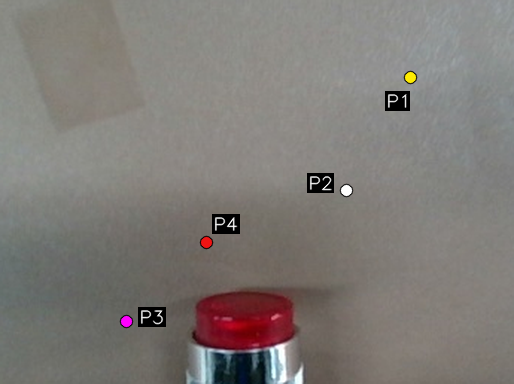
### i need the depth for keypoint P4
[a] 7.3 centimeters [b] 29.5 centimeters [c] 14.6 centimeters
[c]

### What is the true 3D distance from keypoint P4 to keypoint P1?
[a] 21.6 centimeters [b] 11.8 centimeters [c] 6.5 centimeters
[c]

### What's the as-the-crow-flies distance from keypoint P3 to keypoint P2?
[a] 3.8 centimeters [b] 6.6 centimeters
[b]

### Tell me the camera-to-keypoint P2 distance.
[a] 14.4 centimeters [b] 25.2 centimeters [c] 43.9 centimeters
[a]

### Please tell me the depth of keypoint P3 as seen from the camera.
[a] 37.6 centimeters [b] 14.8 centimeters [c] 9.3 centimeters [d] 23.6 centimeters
[b]

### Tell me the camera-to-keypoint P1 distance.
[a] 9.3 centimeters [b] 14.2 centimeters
[b]

